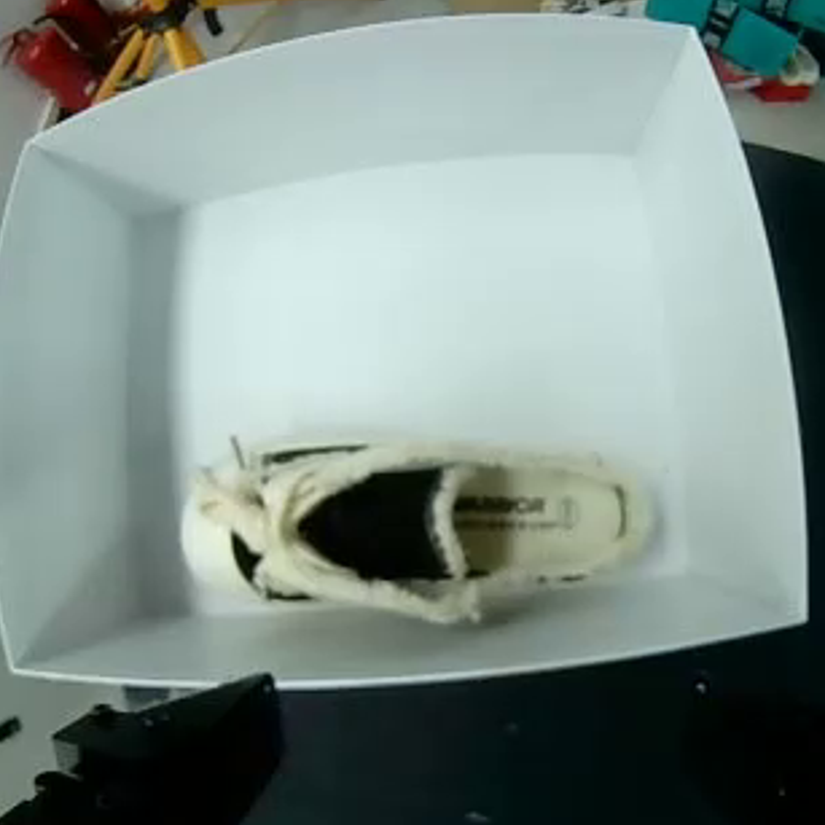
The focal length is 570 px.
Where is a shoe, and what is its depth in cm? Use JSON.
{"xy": [415, 528], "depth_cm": 27.9}
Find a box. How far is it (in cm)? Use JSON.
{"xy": [493, 229], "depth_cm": 33.9}
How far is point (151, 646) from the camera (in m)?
0.260
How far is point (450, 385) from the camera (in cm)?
34.1
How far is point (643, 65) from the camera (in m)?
0.235
